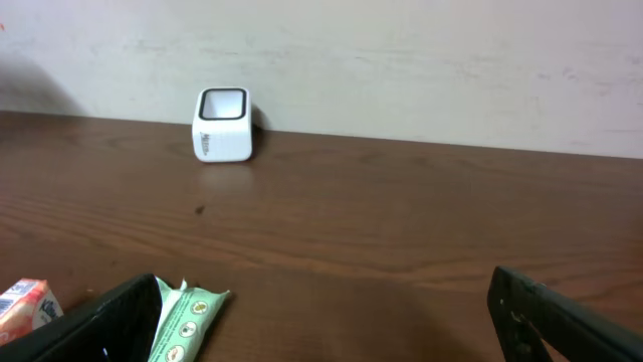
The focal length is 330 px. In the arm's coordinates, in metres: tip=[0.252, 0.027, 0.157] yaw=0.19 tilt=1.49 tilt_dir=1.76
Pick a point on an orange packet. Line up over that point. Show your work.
Orange packet: pixel (30, 307)
Spot straight below the gripper: below the picture
Offset right in the picture ≈ -0.200 m
Offset up in the picture ≈ 0.086 m
Picture right, in the arm's axes = (cos(yaw), sin(yaw)) = (cos(0.19), sin(0.19)) = (0.982, 0.189)
Picture up, in the arm's axes = (-sin(yaw), cos(yaw)) = (-0.189, 0.982)
Move = offset right * picture right + offset up * picture up = -0.200 * (0.982, 0.189) + 0.086 * (-0.189, 0.982) = (-0.213, 0.047) m
New position = tip + move = (0.252, 0.027) + (-0.213, 0.047) = (0.039, 0.074) m
Distance to move = sqrt((-0.213)^2 + 0.047^2) = 0.218 m
Already lined up (within 0.02 m)? 0.218 >= 0.02, so no
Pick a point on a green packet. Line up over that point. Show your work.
Green packet: pixel (191, 307)
Spot straight below the gripper: below the picture
Offset right in the picture ≈ -0.098 m
Offset up in the picture ≈ 0.104 m
Picture right, in the arm's axes = (cos(yaw), sin(yaw)) = (cos(0.19), sin(0.19)) = (0.982, 0.189)
Picture up, in the arm's axes = (-sin(yaw), cos(yaw)) = (-0.189, 0.982)
Move = offset right * picture right + offset up * picture up = -0.098 * (0.982, 0.189) + 0.104 * (-0.189, 0.982) = (-0.116, 0.084) m
New position = tip + move = (0.252, 0.027) + (-0.116, 0.084) = (0.136, 0.111) m
Distance to move = sqrt((-0.116)^2 + 0.084^2) = 0.143 m
Already lined up (within 0.02 m)? 0.143 >= 0.02, so no
